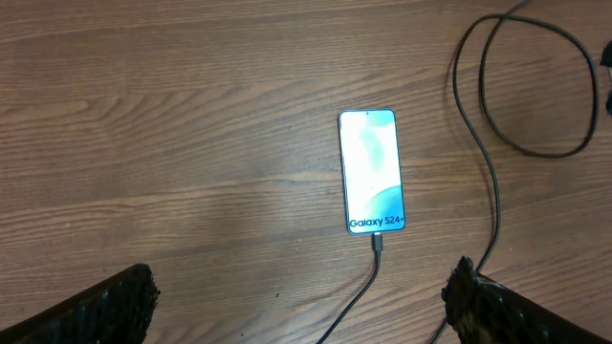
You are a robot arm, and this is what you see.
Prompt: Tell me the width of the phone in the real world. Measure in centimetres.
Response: About 7.4 cm

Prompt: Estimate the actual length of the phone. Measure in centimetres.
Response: About 15.6 cm

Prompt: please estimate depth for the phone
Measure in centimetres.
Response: About 40.2 cm

